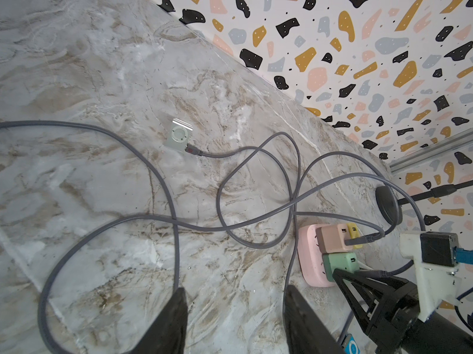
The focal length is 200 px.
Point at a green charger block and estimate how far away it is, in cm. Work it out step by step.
Position in the image: (343, 261)
Edge pixels: (325, 268), (356, 261)
Size in pixels = √((356 - 325)² + (268 - 261)²) = 32 px
Actual size ≈ 4.8 cm
Distance from the camera = focal length × actual size / size in pixels = 200 × 4.8 / 32 = 30.0 cm
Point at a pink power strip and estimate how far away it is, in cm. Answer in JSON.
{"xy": [308, 247], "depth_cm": 33.2}
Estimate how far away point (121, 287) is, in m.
0.209
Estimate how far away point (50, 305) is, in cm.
17.8
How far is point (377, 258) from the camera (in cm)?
47.9
